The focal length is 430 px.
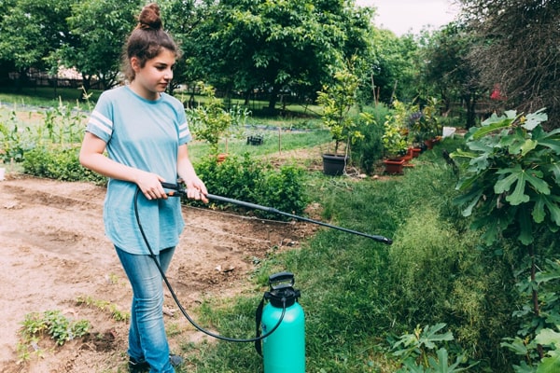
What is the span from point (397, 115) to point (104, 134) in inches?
287

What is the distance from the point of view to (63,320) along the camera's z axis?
2869mm

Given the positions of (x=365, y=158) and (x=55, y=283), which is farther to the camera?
(x=365, y=158)

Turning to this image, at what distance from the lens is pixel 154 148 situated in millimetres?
2115

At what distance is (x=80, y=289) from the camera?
3.49 meters

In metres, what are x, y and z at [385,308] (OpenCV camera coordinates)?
(0.70, 0.81, 2.86)

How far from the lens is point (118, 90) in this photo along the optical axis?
2.02 meters

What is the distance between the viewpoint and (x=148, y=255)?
2.09 m

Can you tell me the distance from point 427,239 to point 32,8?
26213 mm

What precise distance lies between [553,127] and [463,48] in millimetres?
7331

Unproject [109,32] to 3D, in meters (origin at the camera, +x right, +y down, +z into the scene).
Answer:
(-7.43, -6.74, 18.80)

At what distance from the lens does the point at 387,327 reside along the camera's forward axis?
2795mm

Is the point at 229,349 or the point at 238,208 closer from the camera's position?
the point at 229,349

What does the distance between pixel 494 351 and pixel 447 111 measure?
17713mm

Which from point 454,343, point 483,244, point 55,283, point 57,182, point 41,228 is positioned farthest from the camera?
point 57,182

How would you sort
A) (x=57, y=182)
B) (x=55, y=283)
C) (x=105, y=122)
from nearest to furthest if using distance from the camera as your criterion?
(x=105, y=122) → (x=55, y=283) → (x=57, y=182)

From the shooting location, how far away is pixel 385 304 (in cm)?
294

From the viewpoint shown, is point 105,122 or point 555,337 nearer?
point 555,337

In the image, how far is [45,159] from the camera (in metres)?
7.36

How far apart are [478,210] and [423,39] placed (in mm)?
30810

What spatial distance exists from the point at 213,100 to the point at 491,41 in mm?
5012

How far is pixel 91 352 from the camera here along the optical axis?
2.69 metres

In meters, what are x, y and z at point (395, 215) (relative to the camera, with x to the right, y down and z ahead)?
(1.23, 0.31, 4.61)
